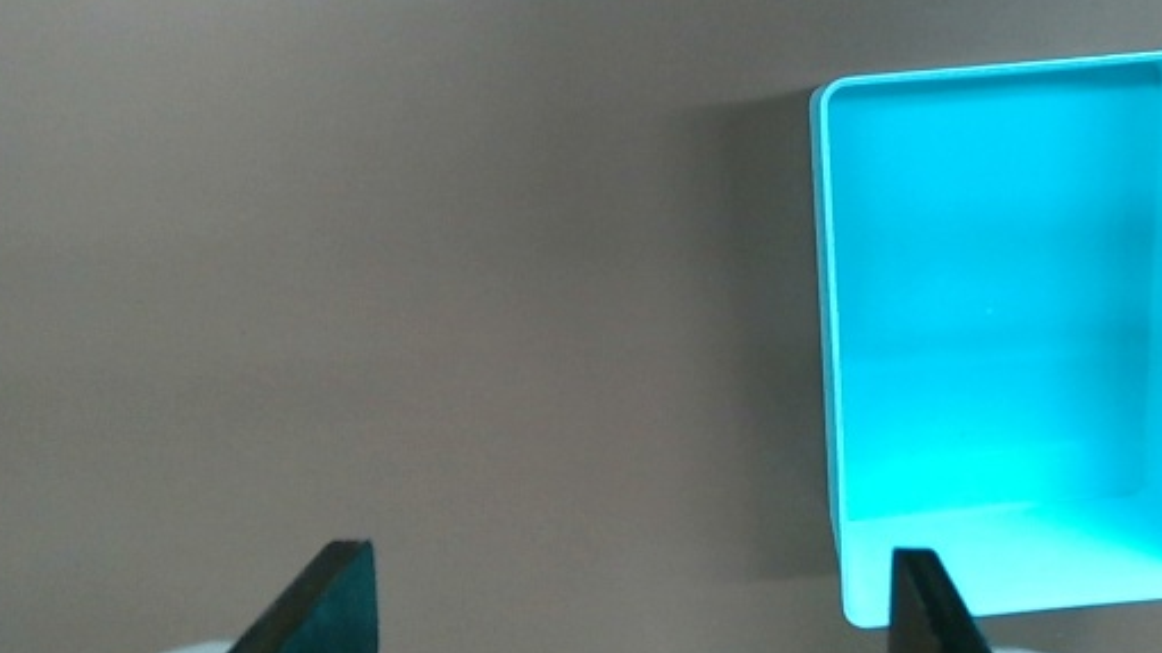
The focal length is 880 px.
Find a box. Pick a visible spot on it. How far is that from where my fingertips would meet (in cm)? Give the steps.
Where the fingertips would meet: at (641, 567), depth ~ 16.4 cm
Box: at (1044, 233), depth ~ 53.2 cm
Forward = object depth - fingertip depth = 53.2 - 16.4 = 36.8 cm
Right of the fingertips ~ 22.0 cm
Down from the fingertips ~ -6.8 cm
Total distance = sqrt(forward**2 + right**2 + down**2) = sqrt(36.8**2 + 22.0**2 + (-6.8)**2) = 43.4 cm
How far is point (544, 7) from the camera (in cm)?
47.8
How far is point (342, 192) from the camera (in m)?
0.503
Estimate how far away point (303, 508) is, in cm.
54.6
